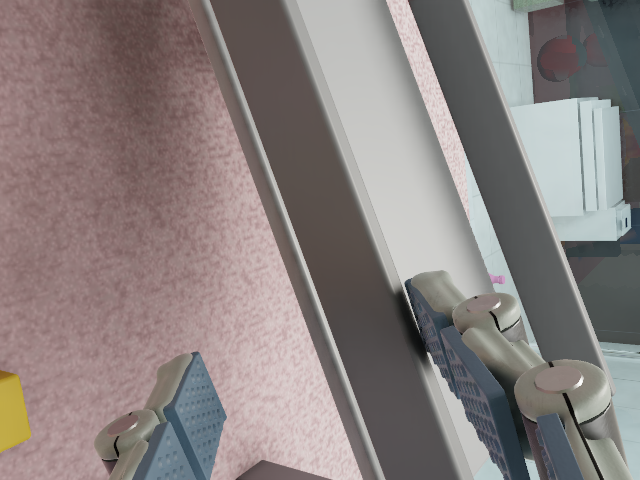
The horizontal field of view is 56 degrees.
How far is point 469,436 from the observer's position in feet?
0.837

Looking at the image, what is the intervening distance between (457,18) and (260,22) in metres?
0.151

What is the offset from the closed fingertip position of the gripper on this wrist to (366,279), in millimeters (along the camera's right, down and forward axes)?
(15, -27, 13)

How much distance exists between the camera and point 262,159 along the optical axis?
20.9 centimetres

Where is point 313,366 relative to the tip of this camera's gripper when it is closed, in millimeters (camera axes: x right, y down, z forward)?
(-3, 46, 236)

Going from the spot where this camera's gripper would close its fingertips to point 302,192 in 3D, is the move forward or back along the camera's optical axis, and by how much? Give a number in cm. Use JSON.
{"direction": "forward", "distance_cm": 2.1}

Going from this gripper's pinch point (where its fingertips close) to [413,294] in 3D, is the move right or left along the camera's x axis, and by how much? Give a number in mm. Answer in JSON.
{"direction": "right", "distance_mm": 28}

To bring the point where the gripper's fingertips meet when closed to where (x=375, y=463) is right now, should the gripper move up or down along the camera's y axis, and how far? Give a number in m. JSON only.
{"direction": "down", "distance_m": 0.037}

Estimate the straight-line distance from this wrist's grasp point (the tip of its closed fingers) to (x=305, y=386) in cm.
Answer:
23.6

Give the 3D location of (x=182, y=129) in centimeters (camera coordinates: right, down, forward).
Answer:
(-7.2, -5.8, 31.6)

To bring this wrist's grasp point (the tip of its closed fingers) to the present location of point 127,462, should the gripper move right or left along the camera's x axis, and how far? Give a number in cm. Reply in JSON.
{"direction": "left", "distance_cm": 4.1}

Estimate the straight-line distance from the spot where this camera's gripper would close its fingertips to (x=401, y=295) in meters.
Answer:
0.036

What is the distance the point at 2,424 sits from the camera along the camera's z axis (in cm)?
21.8

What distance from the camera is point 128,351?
28.9cm

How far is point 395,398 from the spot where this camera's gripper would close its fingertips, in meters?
0.030

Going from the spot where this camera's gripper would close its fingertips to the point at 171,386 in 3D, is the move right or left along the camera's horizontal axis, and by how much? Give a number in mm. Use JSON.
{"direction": "left", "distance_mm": 39}

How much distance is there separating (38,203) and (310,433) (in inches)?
9.21

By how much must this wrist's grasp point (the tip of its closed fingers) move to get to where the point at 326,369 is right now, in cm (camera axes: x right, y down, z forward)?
(0.3, 0.6, 4.1)

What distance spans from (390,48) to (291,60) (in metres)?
0.139

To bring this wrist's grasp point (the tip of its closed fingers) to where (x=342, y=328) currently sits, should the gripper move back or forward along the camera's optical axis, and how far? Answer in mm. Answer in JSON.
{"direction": "forward", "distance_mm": 22}
